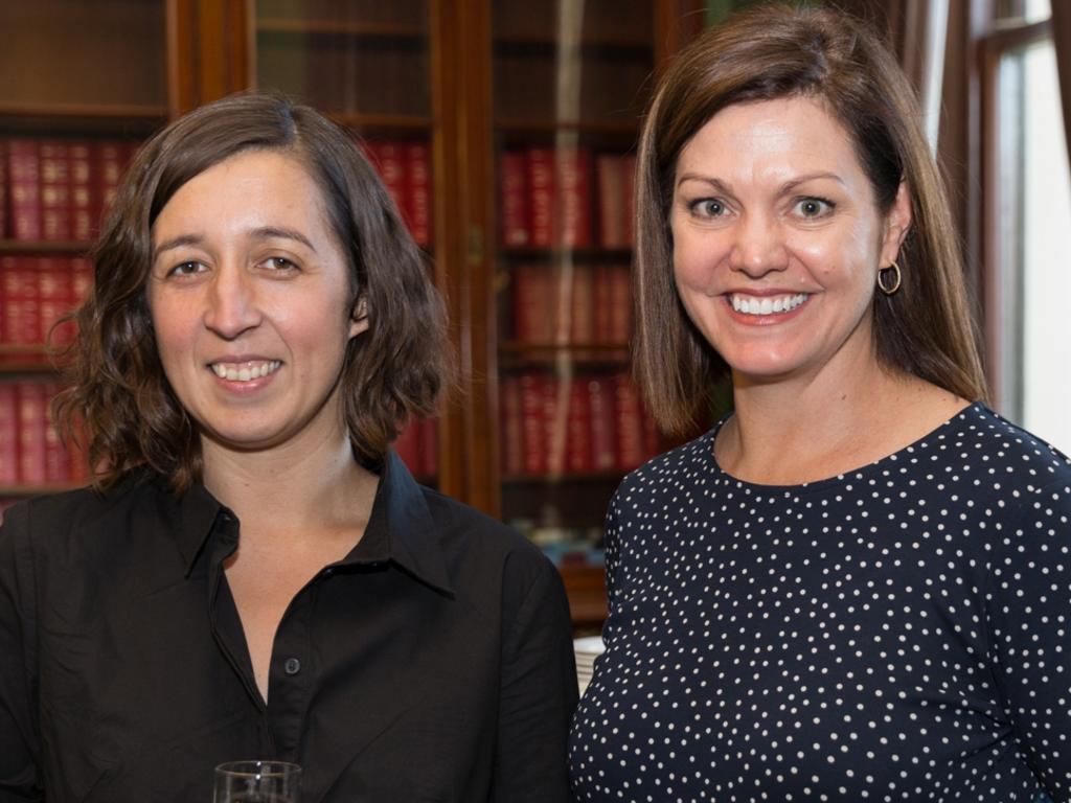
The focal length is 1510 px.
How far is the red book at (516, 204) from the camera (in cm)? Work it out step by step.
Edges: (513, 151), (516, 246)
Real size ≈ 27.6 cm
Apparent size = √((516 − 513)² + (246 − 151)²) = 95 px
Distance from the camera = focal length × real size ÷ apparent size = 1510 × 27.6 ÷ 95 = 438.7 cm
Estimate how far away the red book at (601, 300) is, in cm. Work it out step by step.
Edges: (601, 266), (602, 344)
Real size ≈ 22.9 cm
Apparent size = √((602 − 601)² + (344 − 266)²) = 78 px
Distance from the camera = focal length × real size ÷ apparent size = 1510 × 22.9 ÷ 78 = 443.3 cm
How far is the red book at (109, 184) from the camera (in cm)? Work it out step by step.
Edges: (101, 142), (101, 226)
Real size ≈ 23.0 cm
Apparent size = 226 − 142 = 84 px
Distance from the camera = focal length × real size ÷ apparent size = 1510 × 23.0 ÷ 84 = 413.5 cm
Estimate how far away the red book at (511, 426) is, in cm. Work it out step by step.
Edges: (509, 376), (513, 476)
Real size ≈ 28.9 cm
Apparent size = √((513 − 509)² + (476 − 376)²) = 100 px
Distance from the camera = focal length × real size ÷ apparent size = 1510 × 28.9 ÷ 100 = 436.4 cm
